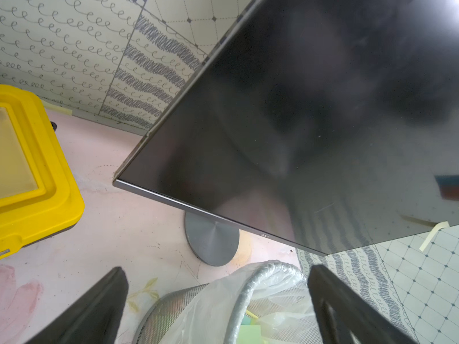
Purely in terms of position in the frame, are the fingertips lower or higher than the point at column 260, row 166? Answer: In the frame, the fingertips appear lower than the point at column 260, row 166.
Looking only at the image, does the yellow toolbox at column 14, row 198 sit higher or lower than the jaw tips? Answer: The yellow toolbox at column 14, row 198 is higher in the image.
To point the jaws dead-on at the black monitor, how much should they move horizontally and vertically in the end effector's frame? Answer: 4.2 inches to the right and 0.9 inches up, then it's aligned.
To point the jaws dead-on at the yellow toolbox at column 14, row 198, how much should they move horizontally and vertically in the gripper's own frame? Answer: In the end effector's frame, pointing the fingers straight at the yellow toolbox at column 14, row 198 calls for a shift of 7.8 inches to the left and 0.8 inches down.
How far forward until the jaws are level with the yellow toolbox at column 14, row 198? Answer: The yellow toolbox: 3.6 inches.
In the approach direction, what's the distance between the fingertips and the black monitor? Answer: 4.8 inches along the approach axis.
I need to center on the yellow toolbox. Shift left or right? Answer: Looks like left.
